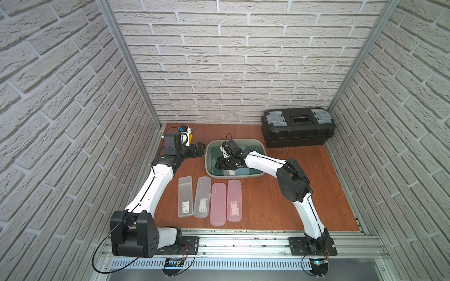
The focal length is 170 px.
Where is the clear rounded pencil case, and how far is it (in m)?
(202, 209), 0.845 m
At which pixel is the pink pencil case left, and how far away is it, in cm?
(218, 212), 84.1 cm
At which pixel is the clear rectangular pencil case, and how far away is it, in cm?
(185, 201), 86.4 cm
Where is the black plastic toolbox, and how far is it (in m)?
(284, 128), 0.986 m
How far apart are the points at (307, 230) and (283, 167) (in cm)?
28.1
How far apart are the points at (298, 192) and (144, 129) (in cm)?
96.9
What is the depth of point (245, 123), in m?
1.261
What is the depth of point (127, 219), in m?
0.440
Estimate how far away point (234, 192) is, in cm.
91.0
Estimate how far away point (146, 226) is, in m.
0.402
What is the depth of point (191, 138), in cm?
115.5
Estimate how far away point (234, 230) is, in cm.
82.3
